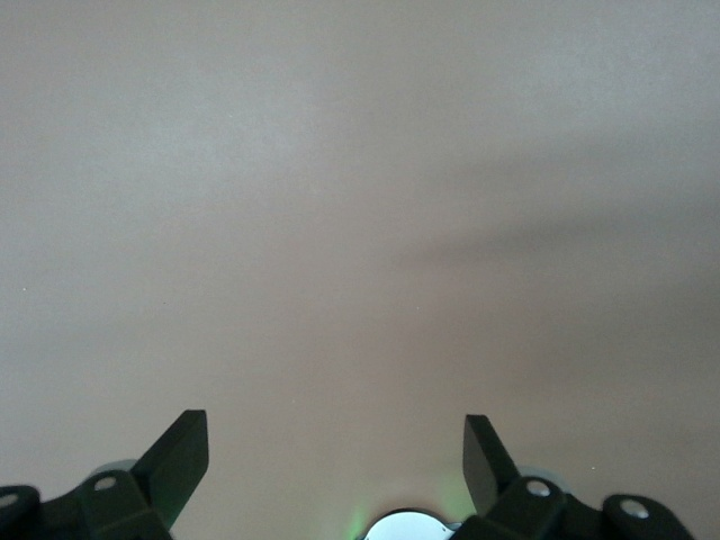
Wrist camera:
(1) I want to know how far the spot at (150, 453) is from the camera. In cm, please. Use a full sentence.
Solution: The range from the camera to the spot at (150, 453) is 11.9 centimeters.
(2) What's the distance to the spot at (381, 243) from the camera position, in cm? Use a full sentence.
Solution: Measured from the camera, the spot at (381, 243) is 58.1 centimeters away.
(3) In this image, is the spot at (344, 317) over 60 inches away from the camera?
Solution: No
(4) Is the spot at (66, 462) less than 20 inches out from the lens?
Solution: No
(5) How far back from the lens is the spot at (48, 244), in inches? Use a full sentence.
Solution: The estimated depth of the spot at (48, 244) from the camera is 23.2 inches.
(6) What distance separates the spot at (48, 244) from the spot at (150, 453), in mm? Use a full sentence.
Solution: A string stretched from the spot at (48, 244) to the spot at (150, 453) would measure 605 millimeters.
